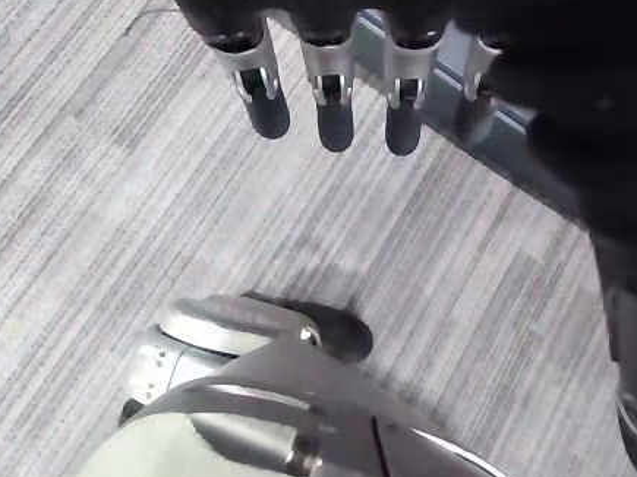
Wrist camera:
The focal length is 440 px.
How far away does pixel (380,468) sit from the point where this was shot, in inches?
5.2 in

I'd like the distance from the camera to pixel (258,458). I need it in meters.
0.134 m

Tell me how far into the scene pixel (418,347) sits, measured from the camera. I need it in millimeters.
581 mm

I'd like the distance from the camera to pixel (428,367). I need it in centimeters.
57.6 cm

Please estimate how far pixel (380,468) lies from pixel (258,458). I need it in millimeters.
37 mm

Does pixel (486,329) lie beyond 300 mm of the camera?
yes

